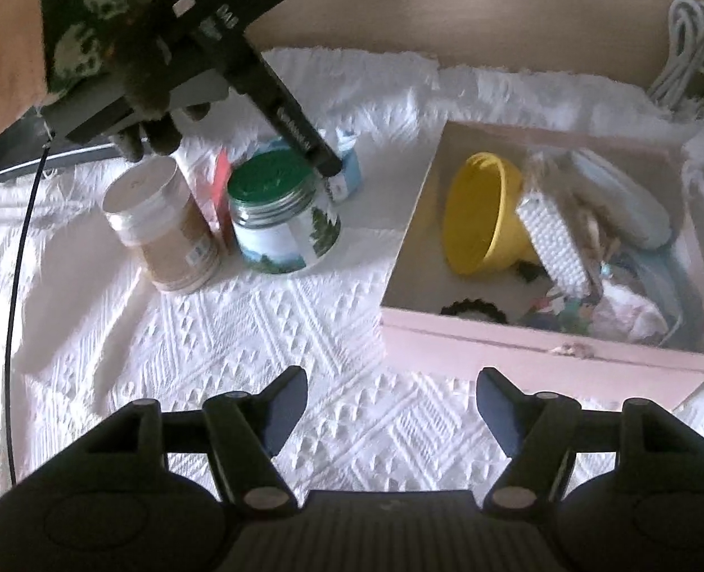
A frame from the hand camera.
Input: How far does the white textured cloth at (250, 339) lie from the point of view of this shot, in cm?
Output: 31.0 centimetres
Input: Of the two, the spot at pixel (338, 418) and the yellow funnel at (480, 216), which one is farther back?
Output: the yellow funnel at (480, 216)
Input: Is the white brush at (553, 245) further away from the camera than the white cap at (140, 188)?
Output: no
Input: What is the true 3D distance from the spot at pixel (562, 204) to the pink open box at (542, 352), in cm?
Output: 8.7 centimetres
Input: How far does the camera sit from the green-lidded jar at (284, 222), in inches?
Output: 11.4 inches
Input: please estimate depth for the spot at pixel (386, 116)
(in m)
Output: 0.376 metres
